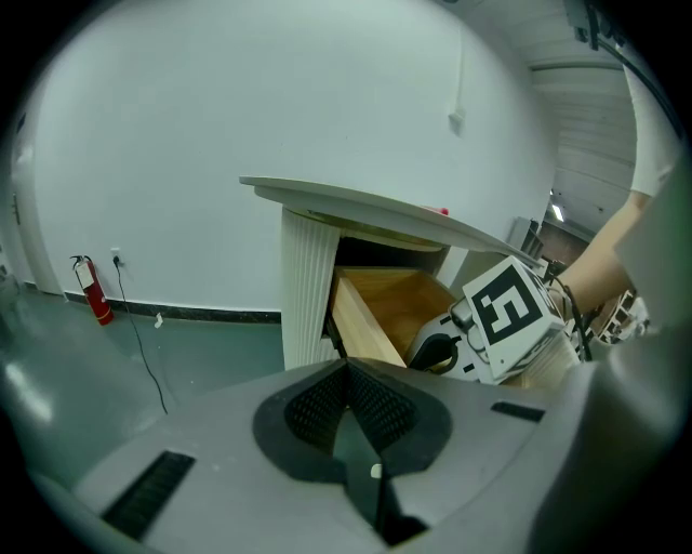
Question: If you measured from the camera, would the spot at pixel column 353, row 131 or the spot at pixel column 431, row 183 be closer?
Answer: The spot at pixel column 353, row 131.

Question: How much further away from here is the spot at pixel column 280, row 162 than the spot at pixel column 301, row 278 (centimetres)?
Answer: Roughly 24.5 centimetres.

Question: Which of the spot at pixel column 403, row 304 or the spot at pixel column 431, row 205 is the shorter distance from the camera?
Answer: The spot at pixel column 403, row 304.

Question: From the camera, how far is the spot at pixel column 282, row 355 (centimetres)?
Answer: Roughly 74.1 centimetres.

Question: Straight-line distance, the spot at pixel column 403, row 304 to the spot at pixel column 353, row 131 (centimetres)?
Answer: Roughly 68.4 centimetres.

